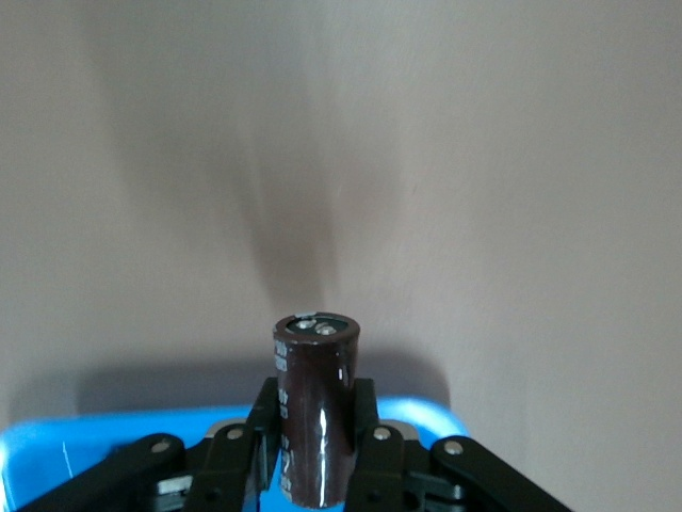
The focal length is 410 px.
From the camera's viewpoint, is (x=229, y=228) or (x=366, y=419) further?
(x=229, y=228)

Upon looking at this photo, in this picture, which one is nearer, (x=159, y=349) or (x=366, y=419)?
(x=366, y=419)

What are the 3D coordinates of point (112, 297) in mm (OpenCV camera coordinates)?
(-130, 20, 230)

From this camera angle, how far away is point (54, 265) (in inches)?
8.93

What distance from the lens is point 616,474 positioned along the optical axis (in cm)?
25.2

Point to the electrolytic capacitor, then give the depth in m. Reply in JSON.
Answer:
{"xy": [315, 374], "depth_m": 0.133}

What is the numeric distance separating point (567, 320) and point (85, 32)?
29.2 centimetres

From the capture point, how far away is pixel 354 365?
14.1 cm

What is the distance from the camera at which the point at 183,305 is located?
0.758 feet

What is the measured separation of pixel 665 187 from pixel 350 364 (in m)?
0.196

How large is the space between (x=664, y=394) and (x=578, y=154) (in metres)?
0.152

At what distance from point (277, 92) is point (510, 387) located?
8.19 inches

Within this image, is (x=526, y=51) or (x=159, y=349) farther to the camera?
(x=159, y=349)

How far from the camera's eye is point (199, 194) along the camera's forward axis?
21.7 centimetres

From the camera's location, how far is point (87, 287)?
0.229 metres

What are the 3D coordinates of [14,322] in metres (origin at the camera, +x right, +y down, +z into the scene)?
(-0.189, 0.036, 0.235)

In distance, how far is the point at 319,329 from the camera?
0.142m

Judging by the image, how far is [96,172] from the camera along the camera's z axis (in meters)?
0.215
